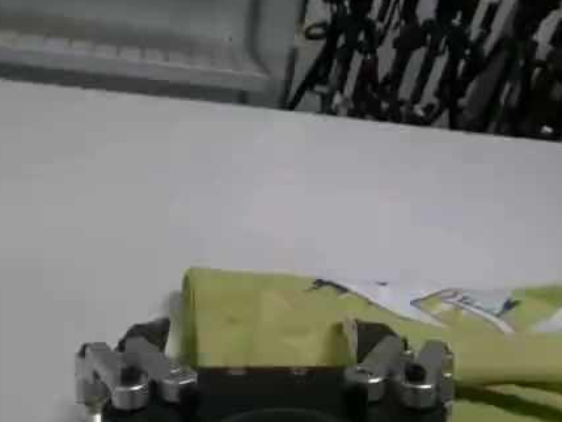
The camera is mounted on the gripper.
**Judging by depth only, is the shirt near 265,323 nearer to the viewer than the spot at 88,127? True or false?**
True.

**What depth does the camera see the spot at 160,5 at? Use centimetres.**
126.6 centimetres.

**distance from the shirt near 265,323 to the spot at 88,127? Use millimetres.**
325 millimetres.

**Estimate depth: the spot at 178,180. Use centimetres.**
38.8 centimetres.

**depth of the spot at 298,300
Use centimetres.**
26.5 centimetres.

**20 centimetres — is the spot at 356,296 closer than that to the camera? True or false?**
False.

